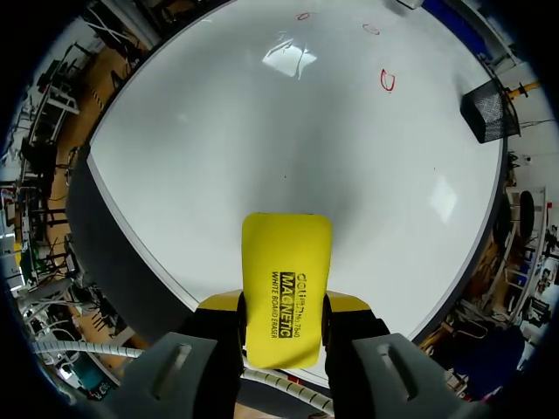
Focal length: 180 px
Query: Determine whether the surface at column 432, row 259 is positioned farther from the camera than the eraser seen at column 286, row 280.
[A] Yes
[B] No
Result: [A] Yes
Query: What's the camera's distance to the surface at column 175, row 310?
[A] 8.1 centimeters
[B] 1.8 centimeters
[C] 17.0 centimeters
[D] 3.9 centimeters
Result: [C] 17.0 centimeters
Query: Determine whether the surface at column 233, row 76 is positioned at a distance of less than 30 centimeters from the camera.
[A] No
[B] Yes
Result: [B] Yes
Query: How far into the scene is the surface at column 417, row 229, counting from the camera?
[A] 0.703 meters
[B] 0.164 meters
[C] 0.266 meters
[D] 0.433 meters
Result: [B] 0.164 meters
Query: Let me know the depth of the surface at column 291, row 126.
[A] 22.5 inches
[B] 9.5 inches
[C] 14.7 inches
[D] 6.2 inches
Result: [D] 6.2 inches
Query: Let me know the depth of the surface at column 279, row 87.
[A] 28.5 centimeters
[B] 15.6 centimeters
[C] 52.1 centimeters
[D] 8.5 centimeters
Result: [B] 15.6 centimeters
